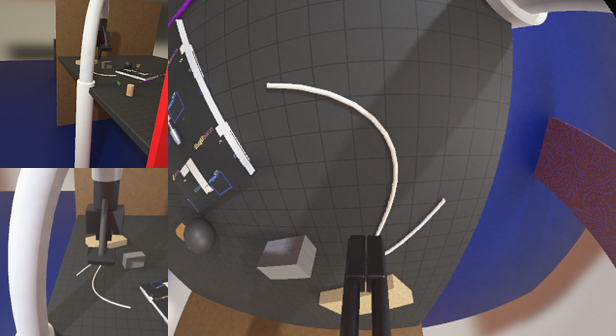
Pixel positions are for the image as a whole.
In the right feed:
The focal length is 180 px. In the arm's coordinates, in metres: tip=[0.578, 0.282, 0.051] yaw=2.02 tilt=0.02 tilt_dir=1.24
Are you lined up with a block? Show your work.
Block: at (287, 258)
Going straight down, the gripper lands at: (365, 174)
Offset right in the image ≈ -0.093 m
Offset up in the image ≈ -0.094 m
Image right, in the arm's axes = (cos(yaw), sin(yaw)) = (cos(2.02), sin(2.02)) = (-0.434, 0.901)
Image up, in the arm's axes = (-sin(yaw), cos(yaw)) = (-0.901, -0.434)
Move = offset right * image right + offset up * image up = -0.093 * (-0.434, 0.901) + (-0.094) * (-0.901, -0.434) = (0.125, -0.043) m
Target = tip + move = (0.578, 0.282) + (0.125, -0.043) = (0.703, 0.239) m
Distance to move = sqrt(0.125^2 + (-0.043)^2) = 0.132 m
Lined up (within 0.02 m)? 0.132 >= 0.02, so no
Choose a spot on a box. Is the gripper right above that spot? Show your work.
Box: at (395, 292)
Going straight down, the gripper lands at: (365, 174)
Offset right in the image ≈ 0.050 m
Offset up in the image ≈ -0.203 m
Image right, in the arm's axes = (cos(yaw), sin(yaw)) = (cos(2.02), sin(2.02)) = (-0.434, 0.901)
Image up, in the arm's axes = (-sin(yaw), cos(yaw)) = (-0.901, -0.434)
Move = offset right * image right + offset up * image up = 0.050 * (-0.434, 0.901) + (-0.203) * (-0.901, -0.434) = (0.161, 0.133) m
Target = tip + move = (0.578, 0.282) + (0.161, 0.133) = (0.739, 0.415) m
Distance to move = sqrt(0.161^2 + 0.133^2) = 0.209 m
Lined up (within 0.02 m)? 0.209 >= 0.02, so no
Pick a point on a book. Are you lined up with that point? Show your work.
Book: at (193, 119)
Going straight down, the gripper lands at: (365, 174)
Offset right in the image ≈ -0.181 m
Offset up in the image ≈ 0.075 m
Image right, in the arm's axes = (cos(yaw), sin(yaw)) = (cos(2.02), sin(2.02)) = (-0.434, 0.901)
Image up, in the arm's axes = (-sin(yaw), cos(yaw)) = (-0.901, -0.434)
Move = offset right * image right + offset up * image up = -0.181 * (-0.434, 0.901) + 0.075 * (-0.901, -0.434) = (0.011, -0.196) m
Target = tip + move = (0.578, 0.282) + (0.011, -0.196) = (0.589, 0.086) m
Distance to move = sqrt(0.011^2 + (-0.196)^2) = 0.196 m
Lined up (within 0.02 m)? 0.196 >= 0.02, so no
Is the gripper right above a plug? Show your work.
Plug: at (175, 134)
Going straight down, the gripper lands at: (365, 174)
Offset right in the image ≈ -0.219 m
Offset up in the image ≈ 0.067 m
Image right, in the arm's axes = (cos(yaw), sin(yaw)) = (cos(2.02), sin(2.02)) = (-0.434, 0.901)
Image up, in the arm's axes = (-sin(yaw), cos(yaw)) = (-0.901, -0.434)
Move = offset right * image right + offset up * image up = -0.219 * (-0.434, 0.901) + 0.067 * (-0.901, -0.434) = (0.035, -0.226) m
Target = tip + move = (0.578, 0.282) + (0.035, -0.226) = (0.613, 0.056) m
Distance to move = sqrt(0.035^2 + (-0.226)^2) = 0.229 m
Lined up (within 0.02 m)? 0.229 >= 0.02, so no
